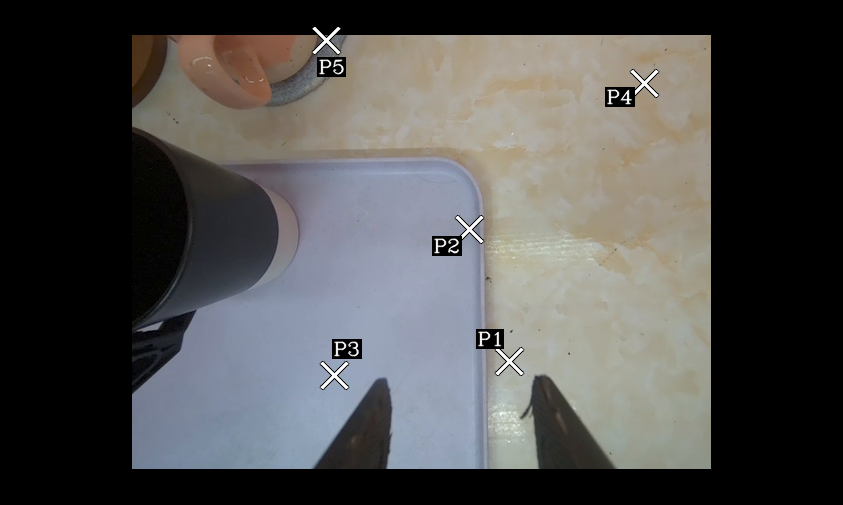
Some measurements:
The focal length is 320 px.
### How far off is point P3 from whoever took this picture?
Estimated at 9.8 inches.

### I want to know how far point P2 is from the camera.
Its depth is about 9.0 inches.

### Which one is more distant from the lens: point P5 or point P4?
Point P5 lies farther out.

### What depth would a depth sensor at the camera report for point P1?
I'd say 9.0 inches.

